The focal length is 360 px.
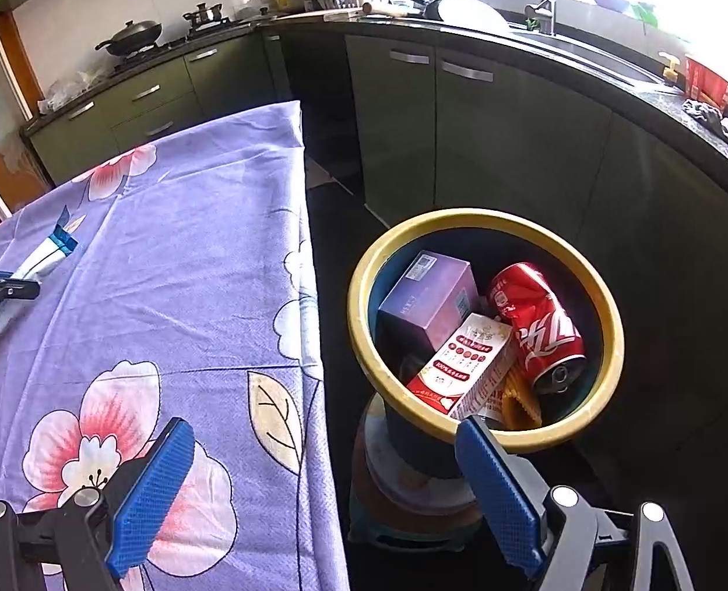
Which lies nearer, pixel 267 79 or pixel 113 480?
pixel 113 480

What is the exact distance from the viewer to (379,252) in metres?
0.305

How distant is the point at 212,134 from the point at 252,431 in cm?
37.8

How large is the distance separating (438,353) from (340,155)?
1213 millimetres

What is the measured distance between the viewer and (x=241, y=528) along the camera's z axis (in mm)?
130

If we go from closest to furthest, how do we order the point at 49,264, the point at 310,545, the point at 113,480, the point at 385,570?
the point at 113,480, the point at 310,545, the point at 49,264, the point at 385,570

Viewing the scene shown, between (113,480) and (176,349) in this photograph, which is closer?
(113,480)

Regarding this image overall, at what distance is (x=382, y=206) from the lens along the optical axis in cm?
123.9

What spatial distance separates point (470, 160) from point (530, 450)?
0.656 meters

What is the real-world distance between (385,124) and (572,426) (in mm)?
938

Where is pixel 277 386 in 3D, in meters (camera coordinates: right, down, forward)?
(-0.045, 0.047, 0.179)

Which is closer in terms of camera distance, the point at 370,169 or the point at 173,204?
the point at 173,204

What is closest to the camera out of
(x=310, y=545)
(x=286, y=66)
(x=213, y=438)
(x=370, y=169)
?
(x=310, y=545)

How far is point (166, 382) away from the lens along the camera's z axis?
0.183 meters

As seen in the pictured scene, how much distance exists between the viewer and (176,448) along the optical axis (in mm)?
88

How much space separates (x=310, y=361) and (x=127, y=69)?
186.5 cm

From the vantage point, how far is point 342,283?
45.51 inches

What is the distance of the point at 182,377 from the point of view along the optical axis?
18.5 centimetres

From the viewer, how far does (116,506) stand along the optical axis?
57mm

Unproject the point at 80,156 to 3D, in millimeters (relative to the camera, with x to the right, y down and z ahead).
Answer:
(-1373, -752, 1283)

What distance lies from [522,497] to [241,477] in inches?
5.09

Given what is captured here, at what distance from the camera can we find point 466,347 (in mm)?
303

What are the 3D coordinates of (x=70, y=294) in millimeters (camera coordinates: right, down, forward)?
(-261, -7, 244)
